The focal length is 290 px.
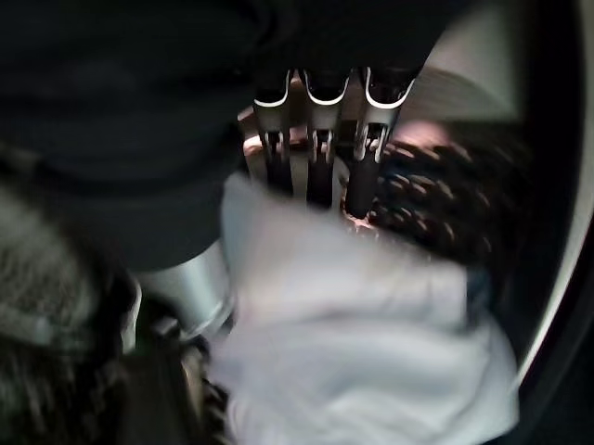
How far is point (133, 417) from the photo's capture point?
0.294 feet

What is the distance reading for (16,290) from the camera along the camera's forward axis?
0.116 metres

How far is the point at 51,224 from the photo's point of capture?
0.120m

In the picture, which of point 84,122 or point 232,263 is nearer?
point 84,122

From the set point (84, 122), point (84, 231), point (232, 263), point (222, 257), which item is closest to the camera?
point (84, 122)

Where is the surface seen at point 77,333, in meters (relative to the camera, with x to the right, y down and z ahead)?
(-0.085, 0.040, 0.122)

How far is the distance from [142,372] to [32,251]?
0.072m

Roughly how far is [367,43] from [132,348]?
10.8 centimetres

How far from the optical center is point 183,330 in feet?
0.328

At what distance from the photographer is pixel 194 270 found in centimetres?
8.4

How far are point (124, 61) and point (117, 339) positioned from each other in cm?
11.4

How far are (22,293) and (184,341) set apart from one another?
2.87 inches

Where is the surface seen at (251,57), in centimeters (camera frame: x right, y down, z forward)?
(-0.7, -3.8, 6.2)

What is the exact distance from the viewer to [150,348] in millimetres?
97

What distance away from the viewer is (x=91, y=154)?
5.0cm

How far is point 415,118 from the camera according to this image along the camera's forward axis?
0.482 ft

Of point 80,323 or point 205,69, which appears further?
point 80,323

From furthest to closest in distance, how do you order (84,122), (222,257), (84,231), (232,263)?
(232,263) > (222,257) > (84,231) > (84,122)

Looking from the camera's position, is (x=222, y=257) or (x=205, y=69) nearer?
(x=205, y=69)

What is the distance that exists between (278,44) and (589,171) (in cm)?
13.9

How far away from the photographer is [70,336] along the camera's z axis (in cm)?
12.1

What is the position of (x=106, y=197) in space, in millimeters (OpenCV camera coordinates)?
(-35, -8, 59)
